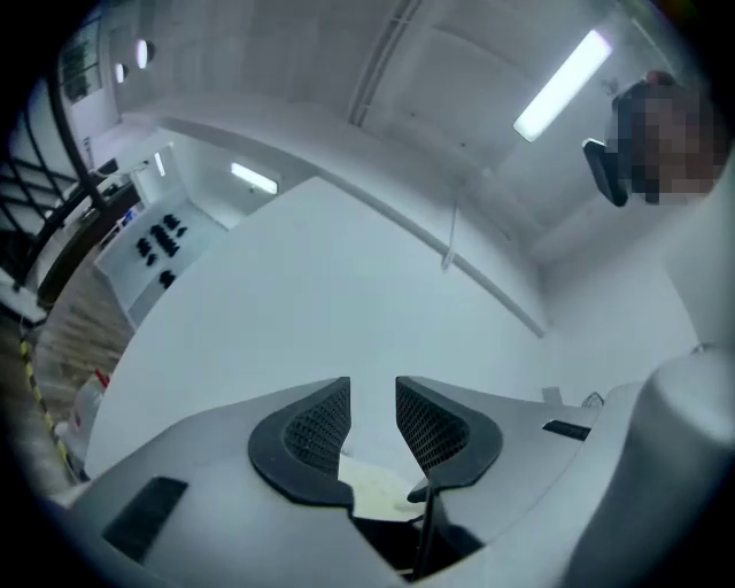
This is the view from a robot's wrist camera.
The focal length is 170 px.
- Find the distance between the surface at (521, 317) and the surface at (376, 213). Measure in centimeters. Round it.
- 138 cm
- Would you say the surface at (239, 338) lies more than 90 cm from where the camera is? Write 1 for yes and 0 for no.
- 0
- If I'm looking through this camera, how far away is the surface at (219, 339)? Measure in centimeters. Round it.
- 47 cm
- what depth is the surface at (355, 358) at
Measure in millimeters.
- 609 mm
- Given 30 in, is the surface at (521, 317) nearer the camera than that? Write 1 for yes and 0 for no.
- 0
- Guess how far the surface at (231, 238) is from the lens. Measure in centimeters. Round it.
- 63 cm
